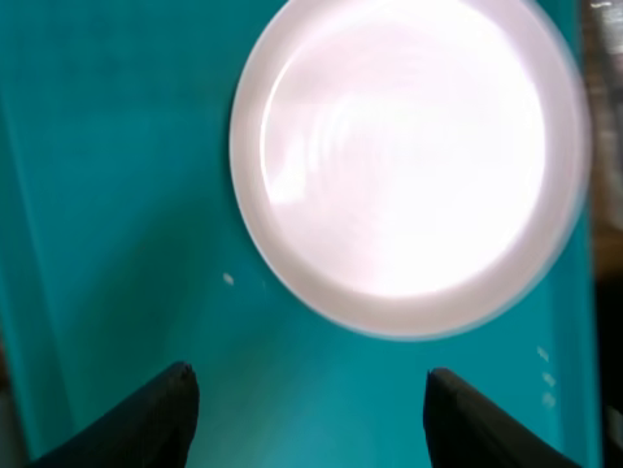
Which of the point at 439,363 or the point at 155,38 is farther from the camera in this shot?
the point at 439,363

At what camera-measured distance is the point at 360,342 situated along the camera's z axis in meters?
0.243

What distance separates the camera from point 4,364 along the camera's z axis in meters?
0.209

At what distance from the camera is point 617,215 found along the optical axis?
26.0cm

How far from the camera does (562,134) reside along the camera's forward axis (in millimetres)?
241

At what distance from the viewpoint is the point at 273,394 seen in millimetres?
236

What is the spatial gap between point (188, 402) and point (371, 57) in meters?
0.194

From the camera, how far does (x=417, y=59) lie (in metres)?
0.228

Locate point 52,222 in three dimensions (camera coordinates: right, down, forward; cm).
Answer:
(-12.9, -0.5, 20.8)

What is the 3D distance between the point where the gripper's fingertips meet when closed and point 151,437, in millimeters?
36

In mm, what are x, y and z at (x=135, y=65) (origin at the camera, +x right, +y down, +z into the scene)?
(-88, -84, 209)

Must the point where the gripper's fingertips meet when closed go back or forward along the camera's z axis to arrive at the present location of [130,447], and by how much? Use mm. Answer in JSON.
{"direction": "back", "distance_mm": 33}

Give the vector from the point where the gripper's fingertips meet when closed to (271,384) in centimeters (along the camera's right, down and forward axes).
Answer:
(-2.2, 5.0, 14.1)

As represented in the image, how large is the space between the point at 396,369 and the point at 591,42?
0.223m

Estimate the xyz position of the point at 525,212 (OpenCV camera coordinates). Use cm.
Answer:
(12.5, -1.2, 24.5)

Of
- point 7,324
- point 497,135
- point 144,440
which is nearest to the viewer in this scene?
point 144,440

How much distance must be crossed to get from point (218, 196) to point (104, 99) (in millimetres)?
73

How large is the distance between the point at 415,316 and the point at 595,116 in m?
0.162

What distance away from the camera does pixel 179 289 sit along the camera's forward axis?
0.222 meters

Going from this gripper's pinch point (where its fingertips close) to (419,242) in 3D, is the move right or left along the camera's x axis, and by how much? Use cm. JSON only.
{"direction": "right", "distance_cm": 6.2}

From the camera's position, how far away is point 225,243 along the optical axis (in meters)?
0.225

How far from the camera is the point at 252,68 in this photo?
0.688 ft

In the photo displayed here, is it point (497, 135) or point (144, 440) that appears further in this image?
point (497, 135)

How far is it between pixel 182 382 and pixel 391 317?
164 mm

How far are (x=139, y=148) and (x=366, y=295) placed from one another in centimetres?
14.2

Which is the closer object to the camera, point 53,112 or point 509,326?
point 53,112

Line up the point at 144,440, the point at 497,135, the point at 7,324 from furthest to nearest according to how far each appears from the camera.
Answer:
the point at 497,135 → the point at 7,324 → the point at 144,440
